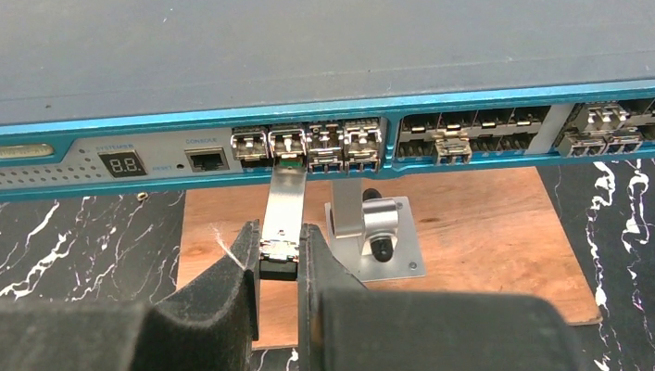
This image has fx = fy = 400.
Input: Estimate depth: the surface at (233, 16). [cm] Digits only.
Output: 18.9
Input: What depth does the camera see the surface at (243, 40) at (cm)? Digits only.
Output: 17.5
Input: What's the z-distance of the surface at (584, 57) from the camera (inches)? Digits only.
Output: 6.3
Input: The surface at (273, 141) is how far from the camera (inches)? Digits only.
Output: 5.9
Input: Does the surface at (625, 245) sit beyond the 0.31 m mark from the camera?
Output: Yes
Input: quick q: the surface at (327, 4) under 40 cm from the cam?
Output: Yes
